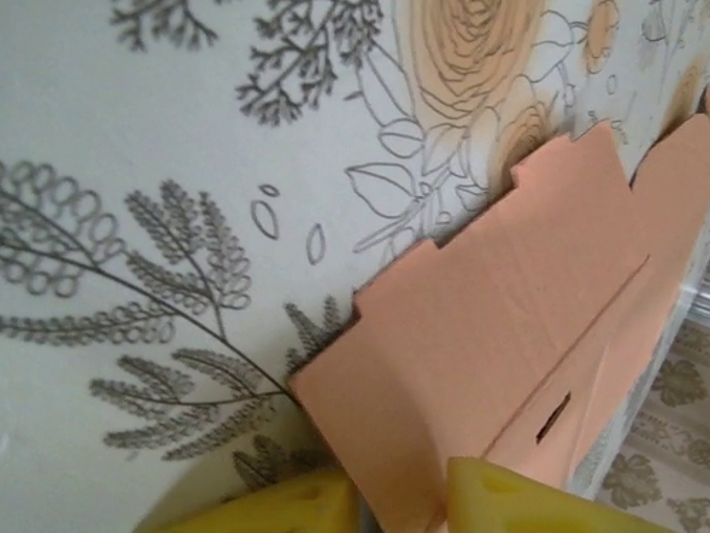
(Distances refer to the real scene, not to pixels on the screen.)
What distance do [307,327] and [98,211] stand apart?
0.036 metres

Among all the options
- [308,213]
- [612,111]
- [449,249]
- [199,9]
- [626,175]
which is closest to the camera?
[199,9]

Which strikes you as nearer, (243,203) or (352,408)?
(243,203)

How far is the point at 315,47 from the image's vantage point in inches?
2.47

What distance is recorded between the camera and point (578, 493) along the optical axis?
0.425 metres

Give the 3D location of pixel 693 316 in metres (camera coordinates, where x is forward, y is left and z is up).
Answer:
(0.689, -0.442, -0.065)

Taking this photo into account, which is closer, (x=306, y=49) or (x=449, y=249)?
(x=306, y=49)

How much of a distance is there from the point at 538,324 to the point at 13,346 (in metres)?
0.104

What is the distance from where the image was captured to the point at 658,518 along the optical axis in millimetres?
575

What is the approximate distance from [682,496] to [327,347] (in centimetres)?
66.4

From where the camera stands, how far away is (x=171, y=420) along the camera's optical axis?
0.215 ft

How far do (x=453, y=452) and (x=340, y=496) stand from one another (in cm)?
2.9

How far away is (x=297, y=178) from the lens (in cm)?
6.8

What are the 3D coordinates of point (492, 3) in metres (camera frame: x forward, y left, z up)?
(0.086, -0.021, 0.041)

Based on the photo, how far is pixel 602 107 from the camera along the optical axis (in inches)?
5.62

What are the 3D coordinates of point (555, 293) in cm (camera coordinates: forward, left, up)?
(12.8, -4.8, -0.6)

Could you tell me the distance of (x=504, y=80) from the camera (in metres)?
0.098

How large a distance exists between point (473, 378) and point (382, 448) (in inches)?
1.04

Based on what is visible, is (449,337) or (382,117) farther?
(449,337)

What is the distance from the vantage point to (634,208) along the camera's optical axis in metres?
0.164

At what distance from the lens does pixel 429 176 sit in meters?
0.090

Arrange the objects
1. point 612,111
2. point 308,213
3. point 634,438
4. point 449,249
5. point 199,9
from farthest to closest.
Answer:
point 634,438 → point 612,111 → point 449,249 → point 308,213 → point 199,9

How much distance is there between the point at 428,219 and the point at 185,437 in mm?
51
